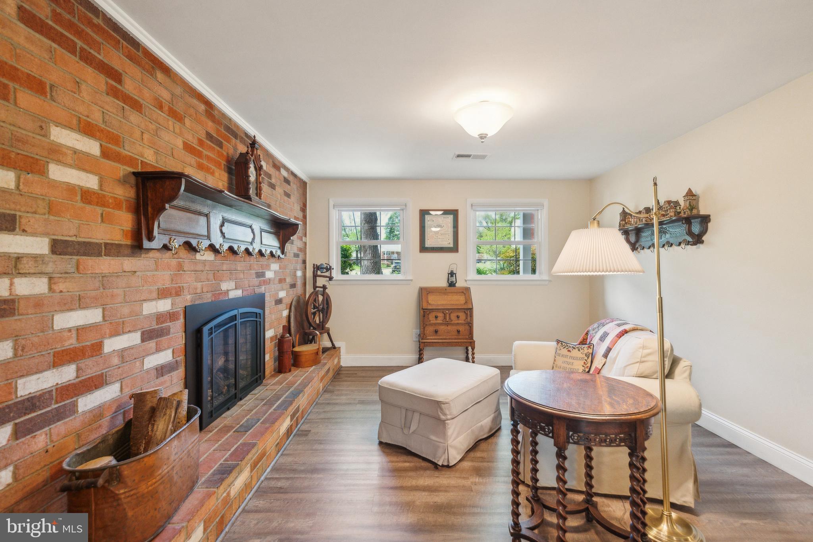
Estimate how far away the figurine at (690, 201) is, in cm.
265.1
